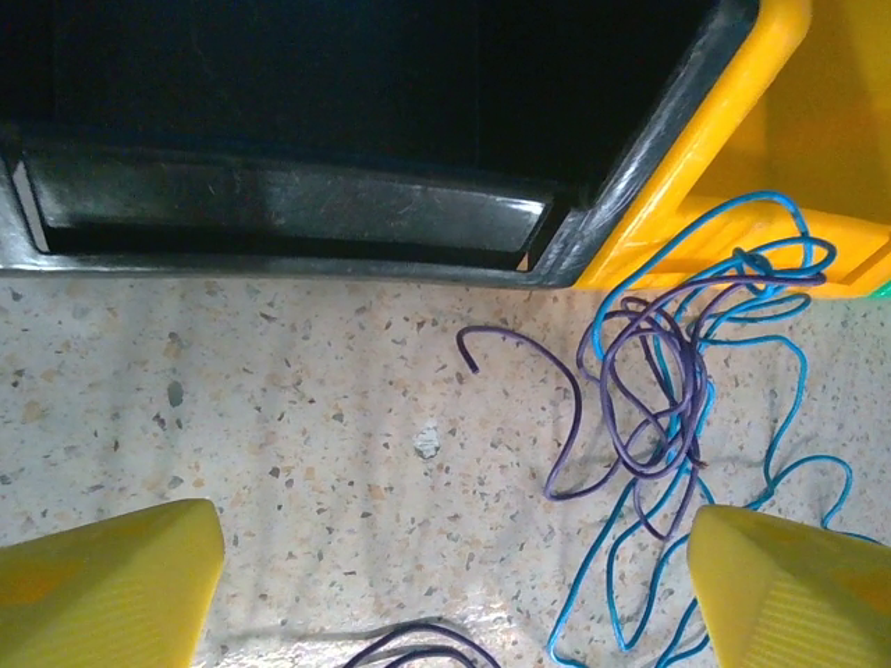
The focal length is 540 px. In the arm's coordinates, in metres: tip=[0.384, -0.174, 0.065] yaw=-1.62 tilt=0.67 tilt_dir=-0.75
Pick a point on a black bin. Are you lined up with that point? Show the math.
Black bin: pixel (350, 209)
Spot straight below the gripper: (362, 469)
Gap right in the image ~ -0.015 m
Gap up in the image ~ 0.057 m
Image right, in the arm's axes = (cos(yaw), sin(yaw)) = (cos(-1.62), sin(-1.62)) = (-0.049, -0.999)
Image up, in the arm's axes = (-sin(yaw), cos(yaw)) = (0.999, -0.049)
Move = gap right * image right + gap up * image up = -0.015 * (-0.049, -0.999) + 0.057 * (0.999, -0.049) = (0.058, 0.012) m
Goal = tip + move = (0.384, -0.174) + (0.058, 0.012) = (0.442, -0.162) m
Length of the move = sqrt(0.058**2 + 0.012**2) = 0.059 m
Lined up (within 0.02 m)? 0.059 >= 0.02, so no
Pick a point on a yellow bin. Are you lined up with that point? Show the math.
Yellow bin: pixel (822, 98)
Spot straight below the gripper: (362, 469)
Gap right in the image ~ 0.150 m
Gap up in the image ~ 0.116 m
Image right, in the arm's axes = (cos(yaw), sin(yaw)) = (cos(-1.62), sin(-1.62)) = (-0.049, -0.999)
Image up, in the arm's axes = (-sin(yaw), cos(yaw)) = (0.999, -0.049)
Move = gap right * image right + gap up * image up = 0.150 * (-0.049, -0.999) + 0.116 * (0.999, -0.049) = (0.109, -0.156) m
Goal = tip + move = (0.384, -0.174) + (0.109, -0.156) = (0.493, -0.330) m
Length of the move = sqrt(0.109**2 + (-0.156)**2) = 0.190 m
Lined up (within 0.02 m)? 0.190 >= 0.02, so no
